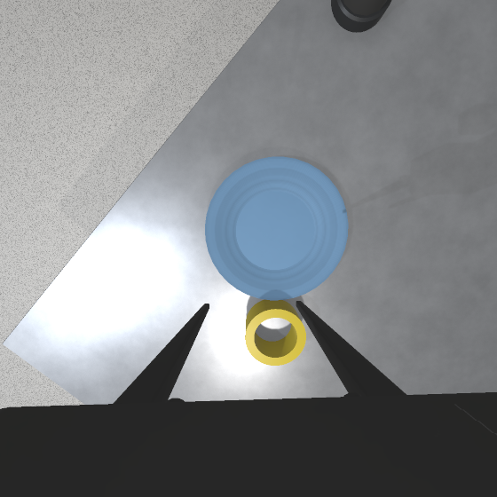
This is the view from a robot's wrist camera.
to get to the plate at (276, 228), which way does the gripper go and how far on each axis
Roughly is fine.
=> It needs 5 cm to the right, 6 cm up and 23 cm forward.
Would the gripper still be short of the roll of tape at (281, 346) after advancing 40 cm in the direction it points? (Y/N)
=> N.
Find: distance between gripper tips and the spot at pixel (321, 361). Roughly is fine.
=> Around 36 cm, I'd say.
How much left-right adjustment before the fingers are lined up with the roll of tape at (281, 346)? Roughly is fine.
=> 6 cm to the right, roughly.
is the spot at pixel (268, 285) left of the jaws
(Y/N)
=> N.
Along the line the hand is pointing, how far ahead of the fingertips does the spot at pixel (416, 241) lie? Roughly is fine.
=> Still 23 cm.
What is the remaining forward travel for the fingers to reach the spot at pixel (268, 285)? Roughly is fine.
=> 22 cm.
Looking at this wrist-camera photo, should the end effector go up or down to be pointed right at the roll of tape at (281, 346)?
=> Down, toward the roll of tape at (281, 346).
